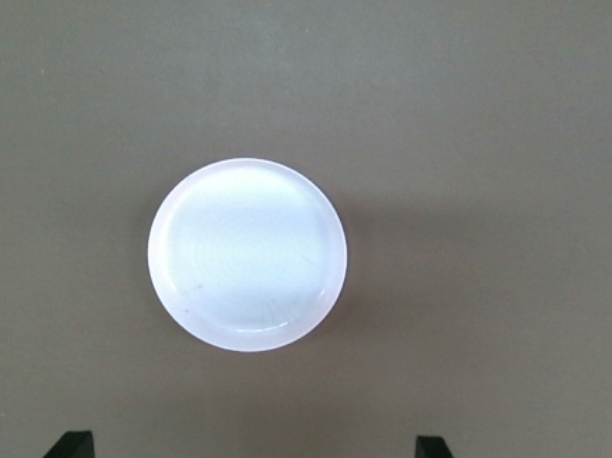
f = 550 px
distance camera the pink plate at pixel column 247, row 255 About 518 millimeters.
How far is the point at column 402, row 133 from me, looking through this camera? 502 millimeters or so.
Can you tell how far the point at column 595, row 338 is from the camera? I'd estimate 539 millimeters.
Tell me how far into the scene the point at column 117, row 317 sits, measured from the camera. 531 millimeters or so.
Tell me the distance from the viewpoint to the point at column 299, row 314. 525 millimeters from the camera.
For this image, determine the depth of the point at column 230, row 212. I'd say 509 millimeters.
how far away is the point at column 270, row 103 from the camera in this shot 495 millimeters.
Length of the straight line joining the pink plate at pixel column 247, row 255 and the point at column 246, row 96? They're about 147 millimeters apart.
